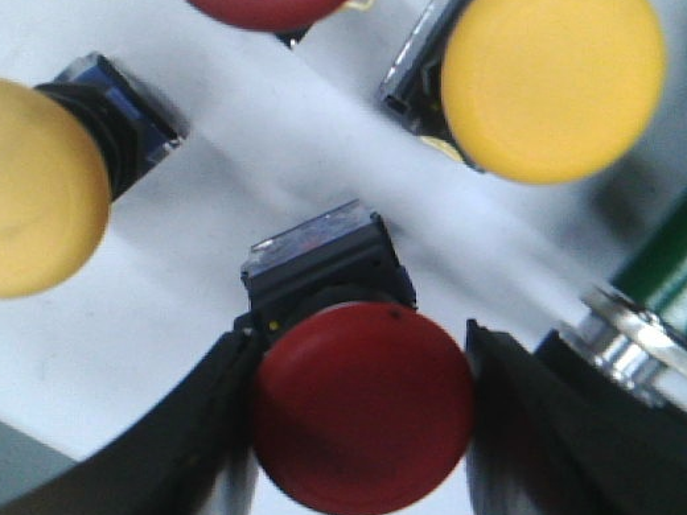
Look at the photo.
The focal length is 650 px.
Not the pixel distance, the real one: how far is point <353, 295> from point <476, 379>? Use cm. 3.5 cm
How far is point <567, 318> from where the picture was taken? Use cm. 20.8 cm
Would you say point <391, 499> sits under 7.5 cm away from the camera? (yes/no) No
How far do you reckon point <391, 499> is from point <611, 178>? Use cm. 12.9 cm
